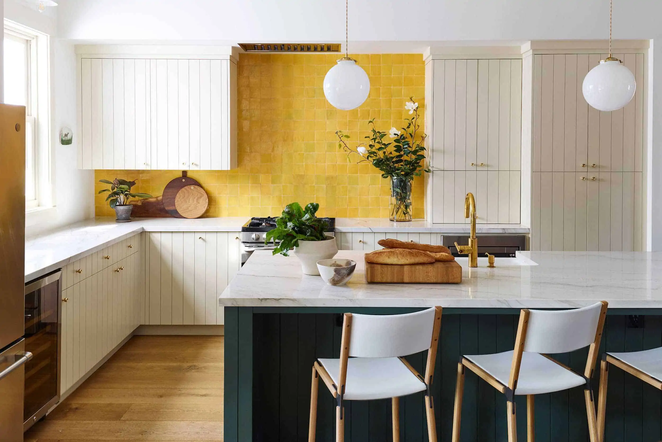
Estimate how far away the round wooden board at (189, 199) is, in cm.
481.6
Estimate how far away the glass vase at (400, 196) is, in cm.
450.0
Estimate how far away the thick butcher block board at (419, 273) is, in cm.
231.6
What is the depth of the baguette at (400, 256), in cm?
233.0
